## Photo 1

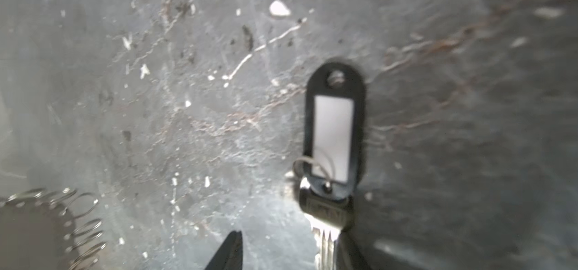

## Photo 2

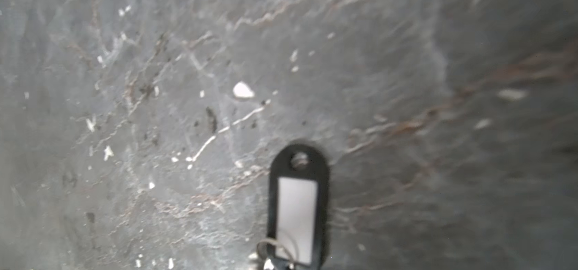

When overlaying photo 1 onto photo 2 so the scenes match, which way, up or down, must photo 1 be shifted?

down

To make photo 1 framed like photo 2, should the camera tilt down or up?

up

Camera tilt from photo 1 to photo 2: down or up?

up

